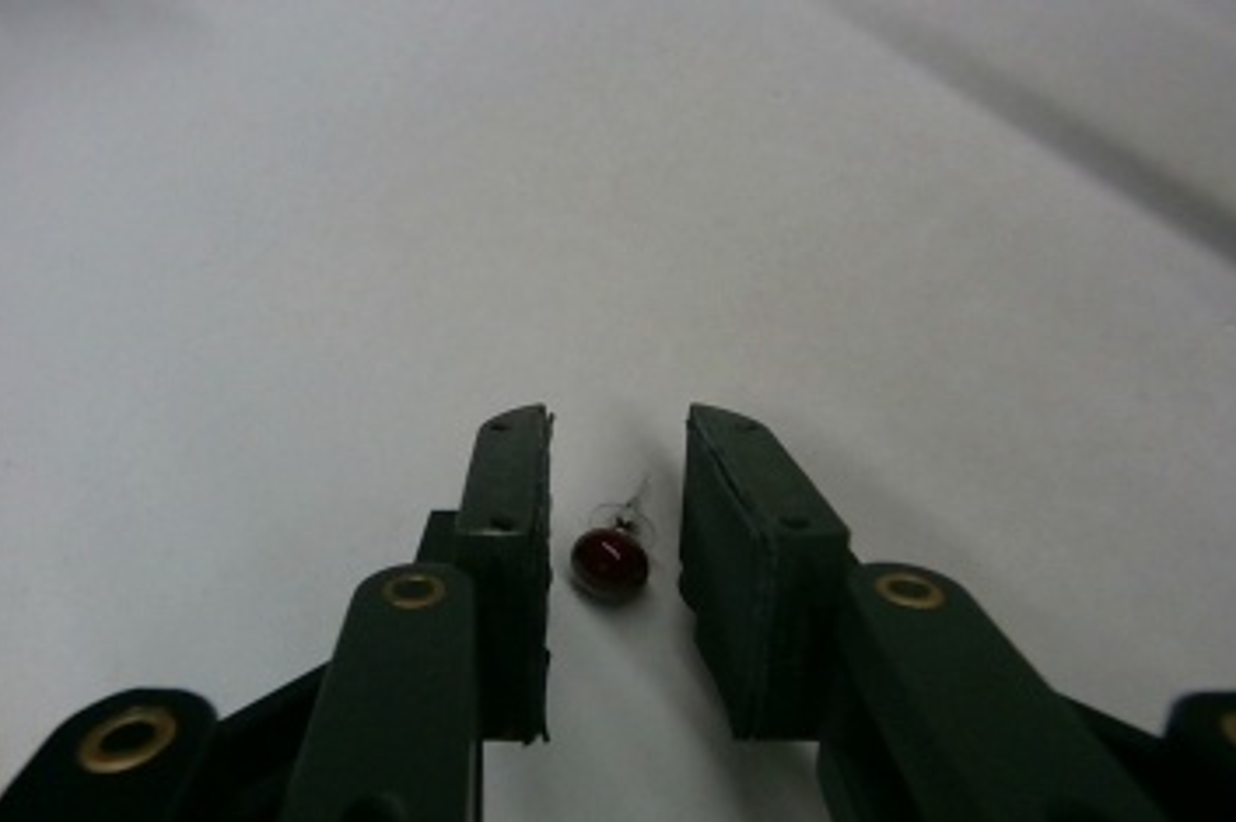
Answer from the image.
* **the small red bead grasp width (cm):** 1.0
